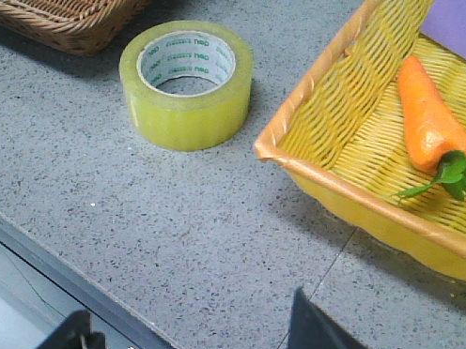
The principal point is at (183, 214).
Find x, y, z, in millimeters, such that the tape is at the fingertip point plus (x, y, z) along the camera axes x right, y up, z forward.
[-8, 180, 301]
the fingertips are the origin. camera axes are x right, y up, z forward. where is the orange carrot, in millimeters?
[173, 89, 212]
